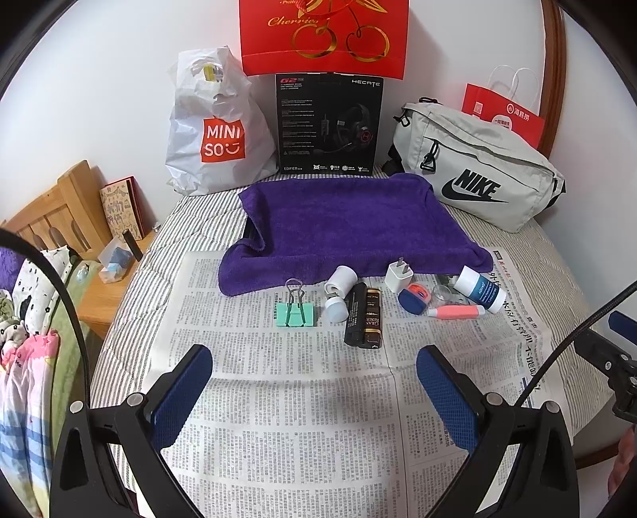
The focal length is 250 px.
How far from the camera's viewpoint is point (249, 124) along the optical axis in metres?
0.359

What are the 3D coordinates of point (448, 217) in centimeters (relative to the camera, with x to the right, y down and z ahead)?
(22.6, -9.9, 35.9)

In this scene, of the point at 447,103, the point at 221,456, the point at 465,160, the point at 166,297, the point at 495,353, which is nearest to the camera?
the point at 221,456

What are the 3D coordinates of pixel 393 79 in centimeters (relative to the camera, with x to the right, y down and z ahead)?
(18.2, -45.6, 40.8)

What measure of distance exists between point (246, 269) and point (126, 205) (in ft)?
2.101

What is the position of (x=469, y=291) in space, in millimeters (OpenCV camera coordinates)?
(204, 20, 277)

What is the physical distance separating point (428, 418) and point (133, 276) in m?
0.456

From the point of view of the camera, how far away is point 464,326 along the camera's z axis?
265 millimetres

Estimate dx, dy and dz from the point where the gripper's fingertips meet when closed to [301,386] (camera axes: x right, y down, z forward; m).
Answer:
(-0.013, 0.071, 0.089)

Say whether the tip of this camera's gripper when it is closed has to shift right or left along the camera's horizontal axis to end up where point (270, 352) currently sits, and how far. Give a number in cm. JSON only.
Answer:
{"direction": "left", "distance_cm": 4.7}

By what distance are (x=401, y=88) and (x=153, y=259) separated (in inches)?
24.99

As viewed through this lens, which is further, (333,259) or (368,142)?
(368,142)

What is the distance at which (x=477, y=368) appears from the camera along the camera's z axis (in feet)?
0.721

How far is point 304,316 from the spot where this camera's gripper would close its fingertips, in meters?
0.138

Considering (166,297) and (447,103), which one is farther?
(447,103)

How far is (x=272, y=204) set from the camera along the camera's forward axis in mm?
418

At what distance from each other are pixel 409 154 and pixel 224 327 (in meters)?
0.463

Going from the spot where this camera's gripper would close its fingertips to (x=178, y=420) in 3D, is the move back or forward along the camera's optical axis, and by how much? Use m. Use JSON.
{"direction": "back", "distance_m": 0.063}

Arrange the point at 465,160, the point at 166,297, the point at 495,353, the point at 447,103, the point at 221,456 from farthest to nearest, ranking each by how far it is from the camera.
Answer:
the point at 447,103 → the point at 465,160 → the point at 166,297 → the point at 495,353 → the point at 221,456

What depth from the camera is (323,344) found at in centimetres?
25.5

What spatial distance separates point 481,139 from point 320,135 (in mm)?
340

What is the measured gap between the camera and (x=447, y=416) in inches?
2.78

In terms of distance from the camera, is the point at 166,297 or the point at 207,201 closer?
the point at 166,297

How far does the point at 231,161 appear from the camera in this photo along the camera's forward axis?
1.336 feet

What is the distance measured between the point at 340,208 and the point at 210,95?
300mm

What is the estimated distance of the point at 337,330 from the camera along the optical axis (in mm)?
268

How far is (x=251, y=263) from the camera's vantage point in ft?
0.942
